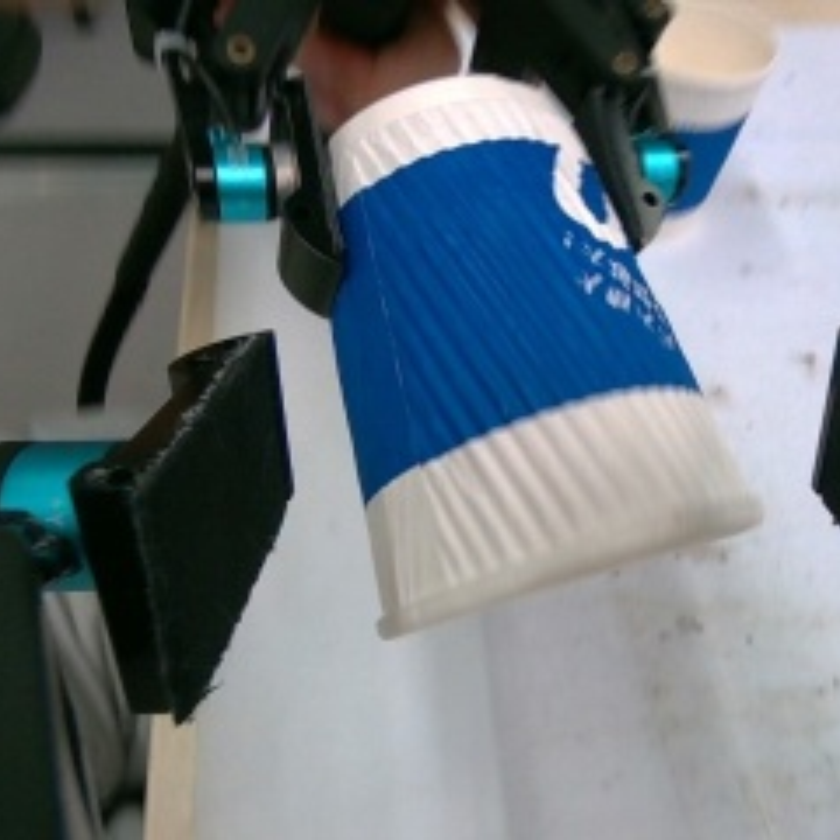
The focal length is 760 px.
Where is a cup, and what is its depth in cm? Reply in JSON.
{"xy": [547, 467], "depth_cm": 11.6}
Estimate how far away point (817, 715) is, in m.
0.245
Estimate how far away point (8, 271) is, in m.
1.296
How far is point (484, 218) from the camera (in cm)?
13.5
